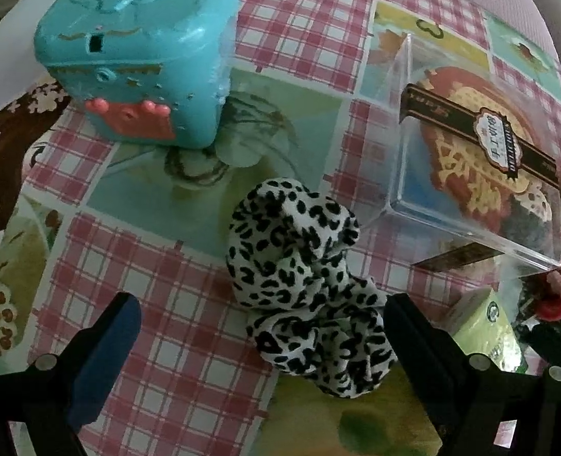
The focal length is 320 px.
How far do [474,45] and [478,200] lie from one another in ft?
0.69

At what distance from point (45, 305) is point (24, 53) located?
0.657 feet

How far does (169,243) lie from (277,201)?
0.07 m

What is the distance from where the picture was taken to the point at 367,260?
15.6 cm

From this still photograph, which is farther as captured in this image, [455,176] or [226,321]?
[226,321]

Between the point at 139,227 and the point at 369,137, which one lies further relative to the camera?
the point at 369,137

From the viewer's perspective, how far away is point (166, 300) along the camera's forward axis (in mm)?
140

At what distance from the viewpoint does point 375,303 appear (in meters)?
0.12

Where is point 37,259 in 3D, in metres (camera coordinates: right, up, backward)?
(-0.131, -0.019, -0.135)

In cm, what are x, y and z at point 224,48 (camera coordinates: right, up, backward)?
(-2.2, 7.3, -11.3)

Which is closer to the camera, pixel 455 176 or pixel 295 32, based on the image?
pixel 455 176

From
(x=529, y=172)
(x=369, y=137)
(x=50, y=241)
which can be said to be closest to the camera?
(x=529, y=172)

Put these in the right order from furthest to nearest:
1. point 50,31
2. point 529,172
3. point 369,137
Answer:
point 369,137, point 529,172, point 50,31

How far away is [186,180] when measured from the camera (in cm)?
15.6

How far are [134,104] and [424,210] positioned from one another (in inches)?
4.65

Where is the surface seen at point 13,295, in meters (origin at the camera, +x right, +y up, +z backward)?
(-0.148, -0.041, -0.127)

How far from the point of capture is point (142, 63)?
0.09m

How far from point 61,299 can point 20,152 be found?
98mm

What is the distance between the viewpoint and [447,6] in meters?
0.22

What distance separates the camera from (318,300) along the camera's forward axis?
12.1 centimetres

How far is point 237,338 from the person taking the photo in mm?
140

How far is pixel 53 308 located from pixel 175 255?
0.07 meters

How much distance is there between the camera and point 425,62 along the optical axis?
120 millimetres
